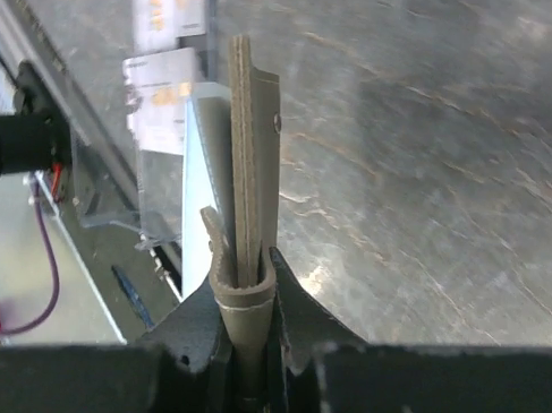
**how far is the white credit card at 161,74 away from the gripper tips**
238 millimetres.

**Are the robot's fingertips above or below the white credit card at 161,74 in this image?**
Below.

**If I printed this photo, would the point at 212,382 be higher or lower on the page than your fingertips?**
Lower.

